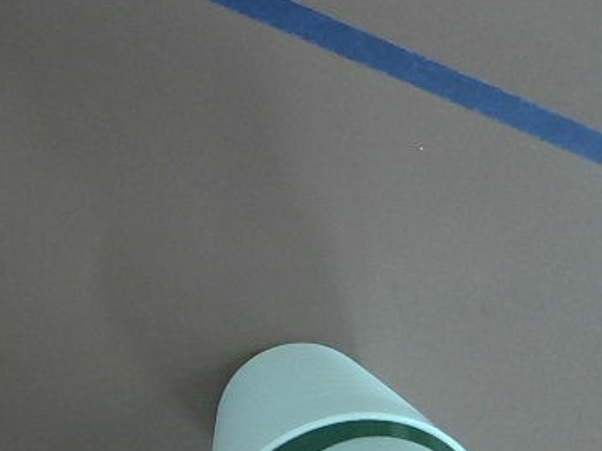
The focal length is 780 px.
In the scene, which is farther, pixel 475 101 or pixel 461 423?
pixel 461 423

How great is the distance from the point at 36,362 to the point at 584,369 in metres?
0.20

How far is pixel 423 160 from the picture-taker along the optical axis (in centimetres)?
26.9

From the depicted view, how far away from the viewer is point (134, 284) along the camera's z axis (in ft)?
0.85

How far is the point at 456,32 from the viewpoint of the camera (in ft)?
0.86

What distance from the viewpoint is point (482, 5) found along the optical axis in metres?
0.26

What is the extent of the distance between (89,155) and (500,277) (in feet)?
0.49

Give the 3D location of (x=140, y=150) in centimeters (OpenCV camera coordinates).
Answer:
(-5.2, -2.5, 25.1)

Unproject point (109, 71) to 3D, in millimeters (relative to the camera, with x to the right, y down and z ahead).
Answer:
(-61, -49, 244)

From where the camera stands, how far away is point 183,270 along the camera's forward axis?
0.857 ft

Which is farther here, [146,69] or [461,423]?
[461,423]

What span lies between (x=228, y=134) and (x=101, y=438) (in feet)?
0.38

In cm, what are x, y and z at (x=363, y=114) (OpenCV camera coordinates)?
(2.0, -3.6, 26.2)

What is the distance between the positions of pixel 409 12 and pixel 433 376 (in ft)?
0.41

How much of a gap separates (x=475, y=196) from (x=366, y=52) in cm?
6.2

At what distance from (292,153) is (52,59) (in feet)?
0.27

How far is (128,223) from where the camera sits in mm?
255

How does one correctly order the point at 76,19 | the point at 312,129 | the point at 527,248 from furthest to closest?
the point at 527,248 > the point at 312,129 > the point at 76,19

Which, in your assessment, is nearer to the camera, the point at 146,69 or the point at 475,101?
the point at 146,69

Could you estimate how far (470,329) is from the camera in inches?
11.18

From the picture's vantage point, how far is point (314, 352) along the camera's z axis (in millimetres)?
262

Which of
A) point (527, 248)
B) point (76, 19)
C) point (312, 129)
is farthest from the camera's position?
point (527, 248)

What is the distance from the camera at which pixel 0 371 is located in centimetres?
25.6
